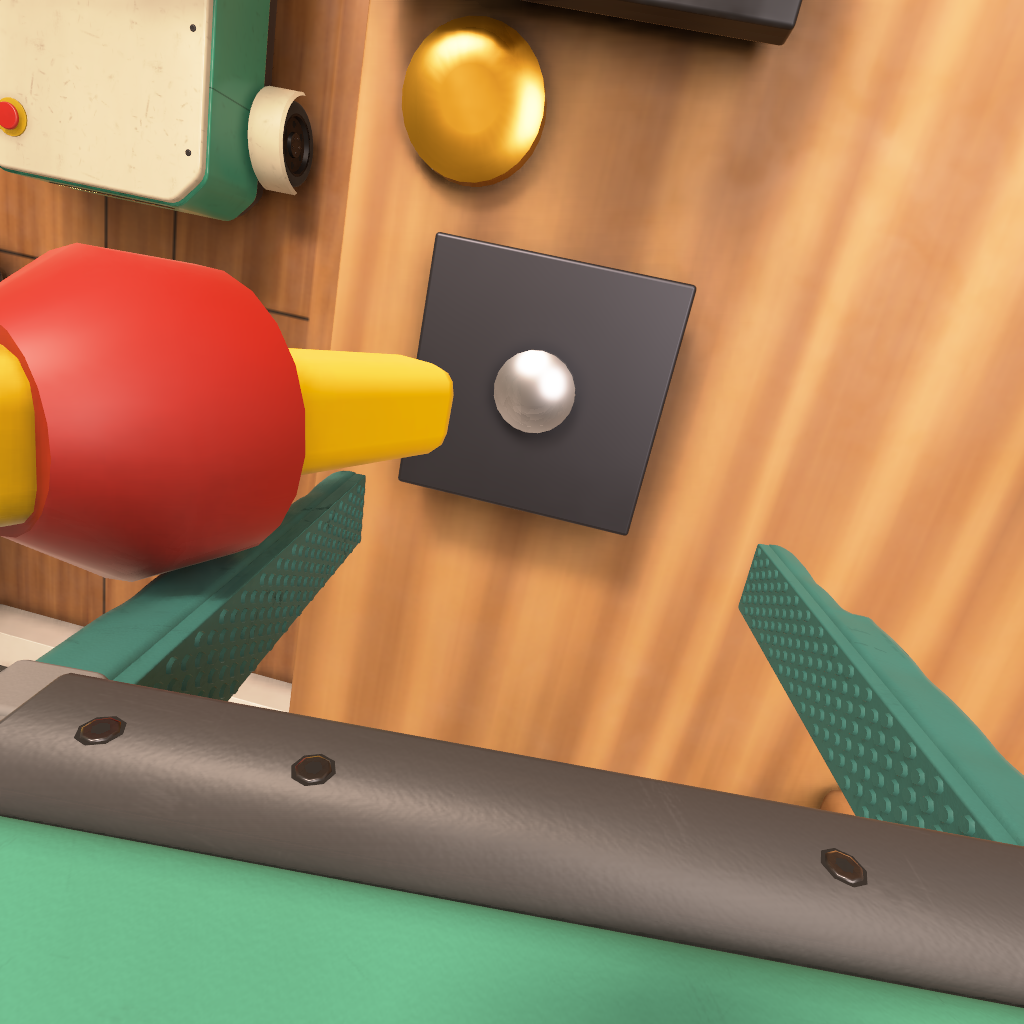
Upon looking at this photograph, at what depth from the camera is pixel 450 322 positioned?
0.964 ft

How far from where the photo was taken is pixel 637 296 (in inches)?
10.97

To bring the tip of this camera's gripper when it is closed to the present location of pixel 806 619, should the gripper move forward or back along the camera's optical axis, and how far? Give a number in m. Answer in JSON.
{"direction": "back", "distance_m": 0.049}

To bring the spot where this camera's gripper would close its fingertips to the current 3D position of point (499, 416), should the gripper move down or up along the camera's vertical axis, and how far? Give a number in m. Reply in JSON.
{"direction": "up", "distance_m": 0.056}

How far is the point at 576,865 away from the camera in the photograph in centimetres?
6.3

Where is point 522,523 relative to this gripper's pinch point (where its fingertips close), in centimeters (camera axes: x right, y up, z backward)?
(-0.8, 0.3, -14.9)

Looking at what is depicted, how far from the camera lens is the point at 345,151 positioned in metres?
1.021

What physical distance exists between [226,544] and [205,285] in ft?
0.153

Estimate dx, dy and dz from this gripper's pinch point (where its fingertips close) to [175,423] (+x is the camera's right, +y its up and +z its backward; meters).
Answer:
(-0.066, 0.024, 0.110)

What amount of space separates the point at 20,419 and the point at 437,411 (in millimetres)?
107

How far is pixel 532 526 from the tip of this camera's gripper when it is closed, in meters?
0.148

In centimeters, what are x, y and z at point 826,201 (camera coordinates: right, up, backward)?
(14.6, 14.4, -29.1)

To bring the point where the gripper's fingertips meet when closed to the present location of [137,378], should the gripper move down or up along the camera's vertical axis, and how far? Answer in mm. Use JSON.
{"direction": "up", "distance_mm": 30}

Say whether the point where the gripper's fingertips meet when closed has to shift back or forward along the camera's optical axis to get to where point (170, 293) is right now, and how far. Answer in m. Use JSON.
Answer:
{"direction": "back", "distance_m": 0.106}

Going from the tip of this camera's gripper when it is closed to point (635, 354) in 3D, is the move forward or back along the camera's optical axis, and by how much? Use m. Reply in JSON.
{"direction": "forward", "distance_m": 0.078}

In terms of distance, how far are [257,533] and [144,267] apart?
0.164ft

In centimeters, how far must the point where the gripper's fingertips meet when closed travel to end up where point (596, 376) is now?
11.3

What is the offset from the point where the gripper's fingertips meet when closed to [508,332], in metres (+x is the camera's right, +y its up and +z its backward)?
(-0.016, 0.093, -0.084)

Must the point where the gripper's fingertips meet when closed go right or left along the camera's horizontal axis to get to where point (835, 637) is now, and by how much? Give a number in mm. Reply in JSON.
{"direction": "right", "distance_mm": 61}

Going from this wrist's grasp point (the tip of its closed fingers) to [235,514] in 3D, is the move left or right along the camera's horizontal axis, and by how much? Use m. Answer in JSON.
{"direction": "left", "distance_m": 0.064}
